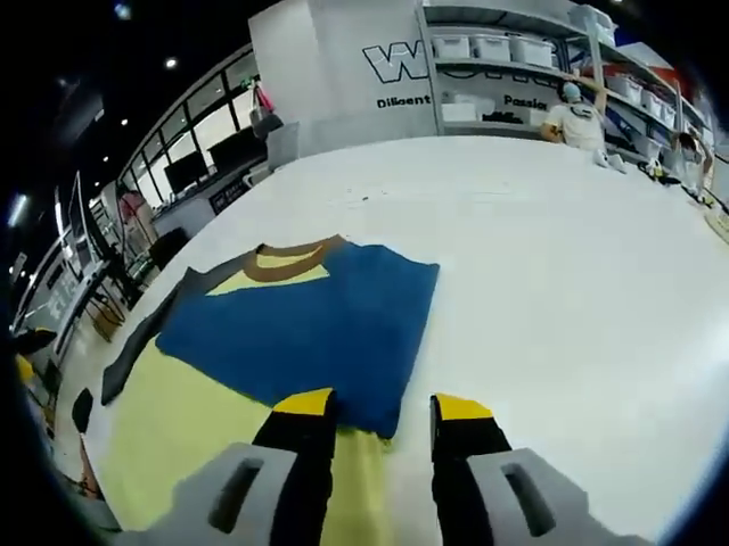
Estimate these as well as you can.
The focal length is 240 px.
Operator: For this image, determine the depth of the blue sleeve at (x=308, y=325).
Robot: around 18.3 centimeters
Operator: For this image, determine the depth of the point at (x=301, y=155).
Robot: around 206.2 centimeters
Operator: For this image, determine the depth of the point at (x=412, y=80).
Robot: around 169.7 centimeters
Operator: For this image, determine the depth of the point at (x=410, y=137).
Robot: around 84.5 centimeters
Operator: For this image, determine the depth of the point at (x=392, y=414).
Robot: around 12.1 centimeters
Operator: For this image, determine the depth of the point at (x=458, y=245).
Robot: around 23.1 centimeters
